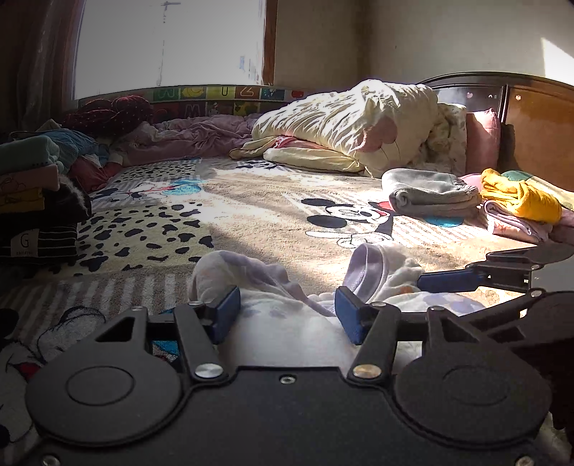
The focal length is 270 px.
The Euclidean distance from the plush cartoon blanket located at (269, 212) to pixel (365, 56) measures 74.2 in.
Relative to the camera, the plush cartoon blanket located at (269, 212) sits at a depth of 19.4 in.
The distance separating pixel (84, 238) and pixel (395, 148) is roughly 35.9 in.
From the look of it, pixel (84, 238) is 14.0 in from the camera.
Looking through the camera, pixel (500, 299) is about 9.6 in away.
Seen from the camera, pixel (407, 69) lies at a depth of 54.0 in.
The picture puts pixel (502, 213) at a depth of 18.1 in.
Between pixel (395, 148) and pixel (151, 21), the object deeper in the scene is pixel (151, 21).
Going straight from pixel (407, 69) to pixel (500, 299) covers 65.8 in.
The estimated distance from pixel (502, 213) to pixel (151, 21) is 80.4 in.
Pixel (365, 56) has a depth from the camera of 66.3 in.
